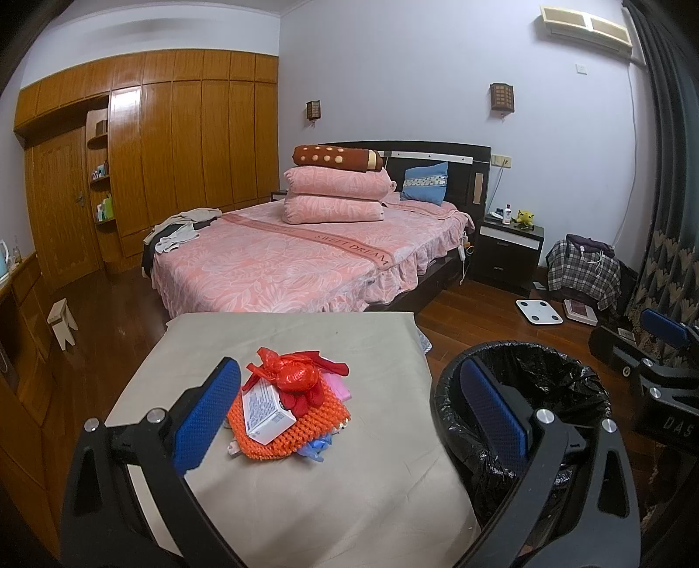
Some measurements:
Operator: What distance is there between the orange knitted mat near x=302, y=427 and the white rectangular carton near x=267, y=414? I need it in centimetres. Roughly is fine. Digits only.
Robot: 4
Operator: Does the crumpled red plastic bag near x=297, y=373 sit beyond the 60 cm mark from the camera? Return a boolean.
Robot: false
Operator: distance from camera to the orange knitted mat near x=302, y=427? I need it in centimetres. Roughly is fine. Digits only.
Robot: 28
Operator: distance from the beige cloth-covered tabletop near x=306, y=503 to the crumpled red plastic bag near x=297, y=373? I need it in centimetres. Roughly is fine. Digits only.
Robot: 17
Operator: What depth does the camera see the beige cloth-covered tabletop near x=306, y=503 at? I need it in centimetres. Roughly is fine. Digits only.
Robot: 24
